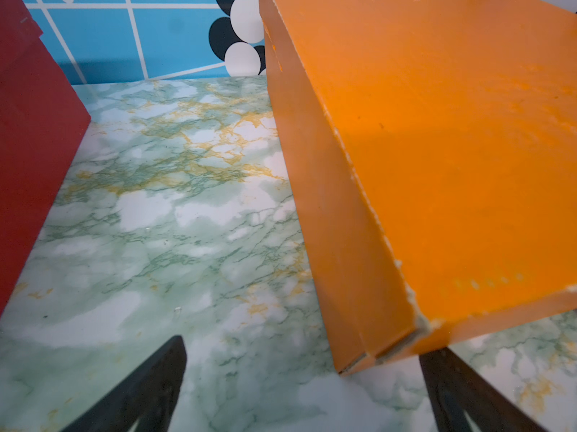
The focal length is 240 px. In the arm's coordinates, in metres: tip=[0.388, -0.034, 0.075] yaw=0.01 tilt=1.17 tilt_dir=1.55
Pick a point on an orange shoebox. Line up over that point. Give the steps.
Orange shoebox: at (452, 111)
Going straight down, the gripper lands at: (290, 377)
Error right in the picture: about 0.059 m
Error up in the picture: about 0.068 m
Picture right, in the arm's axes = (cos(yaw), sin(yaw)) = (cos(0.01), sin(0.01)) = (1.000, 0.010)
Picture up, in the arm's axes = (-sin(yaw), cos(yaw)) = (-0.010, 1.000)
Move = error right * picture right + error up * picture up = 0.059 * (1.000, 0.010) + 0.068 * (-0.010, 1.000) = (0.058, 0.069) m
Goal = tip + move = (0.388, -0.034) + (0.058, 0.069) = (0.446, 0.035) m
Length of the move = sqrt(0.058^2 + 0.069^2) = 0.090 m
Already lined up (within 0.02 m)? 0.090 >= 0.02, so no
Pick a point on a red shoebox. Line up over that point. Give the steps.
Red shoebox: at (12, 114)
Going straight down, the gripper lands at: (290, 377)
Error right in the picture: about -0.197 m
Error up in the picture: about 0.130 m
Picture right, in the arm's axes = (cos(yaw), sin(yaw)) = (cos(0.01), sin(0.01)) = (1.000, 0.010)
Picture up, in the arm's axes = (-sin(yaw), cos(yaw)) = (-0.010, 1.000)
Move = error right * picture right + error up * picture up = -0.197 * (1.000, 0.010) + 0.130 * (-0.010, 1.000) = (-0.198, 0.128) m
Goal = tip + move = (0.388, -0.034) + (-0.198, 0.128) = (0.190, 0.094) m
Length of the move = sqrt((-0.198)^2 + 0.128^2) = 0.236 m
Already lined up (within 0.02 m)? 0.236 >= 0.02, so no
